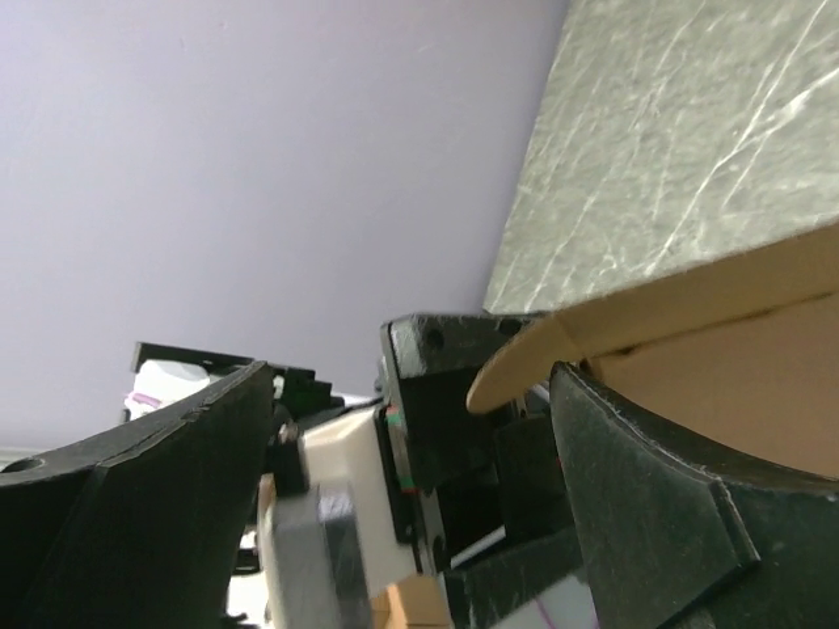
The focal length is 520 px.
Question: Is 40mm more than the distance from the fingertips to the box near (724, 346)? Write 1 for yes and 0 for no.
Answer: 0

